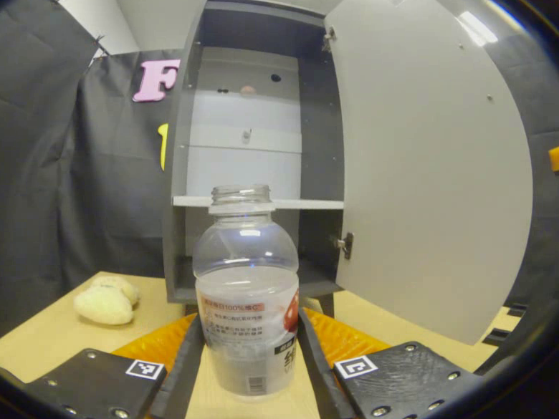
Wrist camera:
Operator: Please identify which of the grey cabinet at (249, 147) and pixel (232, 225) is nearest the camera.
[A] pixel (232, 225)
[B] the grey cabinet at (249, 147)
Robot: A
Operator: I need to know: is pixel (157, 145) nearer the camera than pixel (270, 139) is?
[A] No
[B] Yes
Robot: A
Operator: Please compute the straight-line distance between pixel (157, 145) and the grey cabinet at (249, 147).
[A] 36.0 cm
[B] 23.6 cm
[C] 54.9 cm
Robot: C
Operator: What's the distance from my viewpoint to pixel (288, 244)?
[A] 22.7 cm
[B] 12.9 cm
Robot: B
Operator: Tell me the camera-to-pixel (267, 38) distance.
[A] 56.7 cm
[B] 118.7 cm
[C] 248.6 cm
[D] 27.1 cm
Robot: A
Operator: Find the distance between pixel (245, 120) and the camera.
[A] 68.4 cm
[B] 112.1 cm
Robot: A
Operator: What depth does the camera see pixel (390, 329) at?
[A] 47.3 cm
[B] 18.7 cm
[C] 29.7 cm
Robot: A
